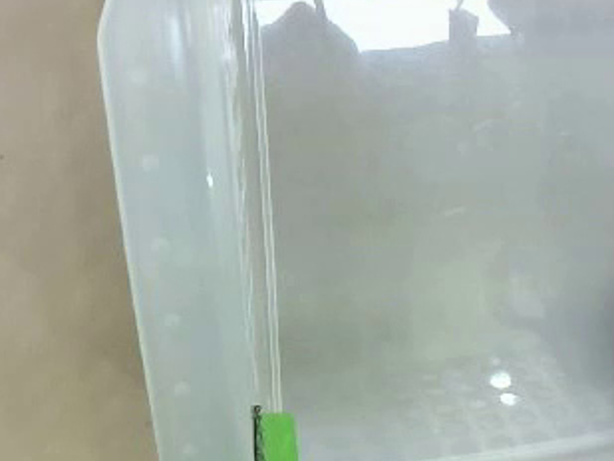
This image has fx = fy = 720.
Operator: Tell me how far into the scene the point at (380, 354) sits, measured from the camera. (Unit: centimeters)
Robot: 19.3cm
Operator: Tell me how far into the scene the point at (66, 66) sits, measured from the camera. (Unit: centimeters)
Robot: 16.3cm
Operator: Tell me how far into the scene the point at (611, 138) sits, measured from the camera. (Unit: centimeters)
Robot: 18.4cm
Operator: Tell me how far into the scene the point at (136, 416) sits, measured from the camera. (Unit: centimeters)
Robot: 19.7cm
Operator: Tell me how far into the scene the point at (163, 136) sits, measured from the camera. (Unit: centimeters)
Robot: 8.2cm
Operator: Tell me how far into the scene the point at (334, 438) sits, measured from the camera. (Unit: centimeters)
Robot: 20.0cm
